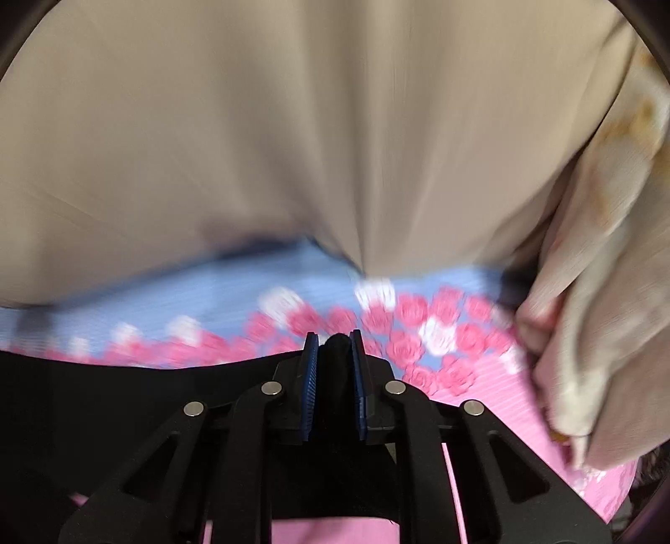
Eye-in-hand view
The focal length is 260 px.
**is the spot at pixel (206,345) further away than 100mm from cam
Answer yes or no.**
Yes.

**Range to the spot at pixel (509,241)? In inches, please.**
8.9

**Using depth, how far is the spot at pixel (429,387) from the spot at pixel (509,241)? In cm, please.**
17.0

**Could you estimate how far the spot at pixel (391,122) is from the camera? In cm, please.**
13.1

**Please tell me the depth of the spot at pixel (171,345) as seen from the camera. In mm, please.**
204

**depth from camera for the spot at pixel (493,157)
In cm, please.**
14.6

